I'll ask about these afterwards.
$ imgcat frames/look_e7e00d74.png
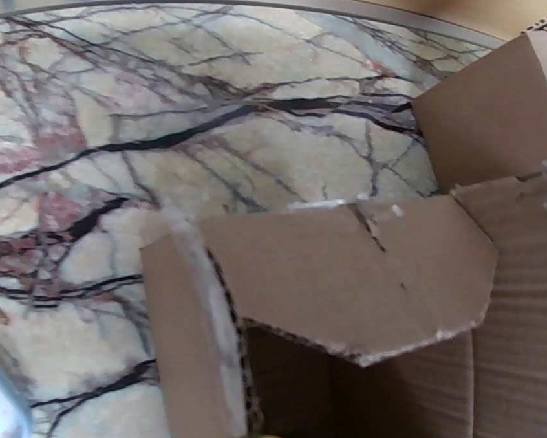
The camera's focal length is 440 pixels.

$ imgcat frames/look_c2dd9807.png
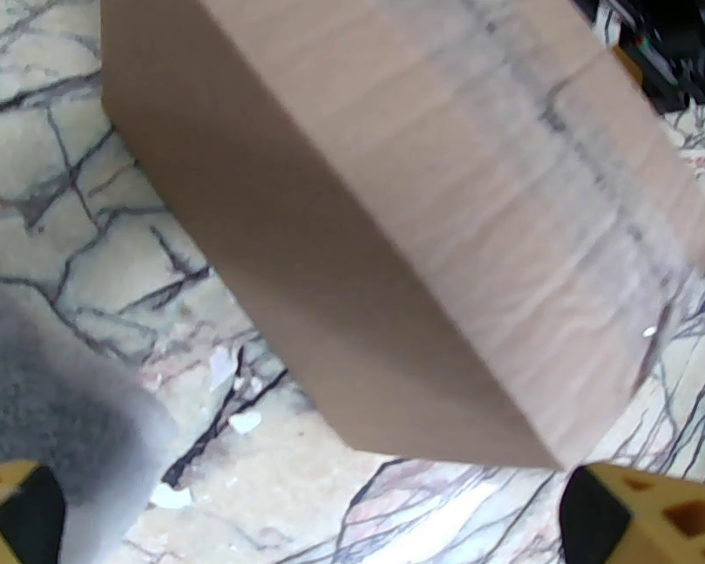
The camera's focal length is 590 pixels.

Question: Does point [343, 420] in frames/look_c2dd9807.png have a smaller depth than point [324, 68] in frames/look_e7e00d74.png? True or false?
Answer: true

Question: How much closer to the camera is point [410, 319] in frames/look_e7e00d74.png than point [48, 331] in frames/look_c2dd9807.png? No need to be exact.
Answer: 33 mm

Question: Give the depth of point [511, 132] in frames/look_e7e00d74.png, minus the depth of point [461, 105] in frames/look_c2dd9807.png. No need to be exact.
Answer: 137 mm

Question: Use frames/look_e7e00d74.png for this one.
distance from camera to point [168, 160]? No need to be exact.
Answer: 320 mm

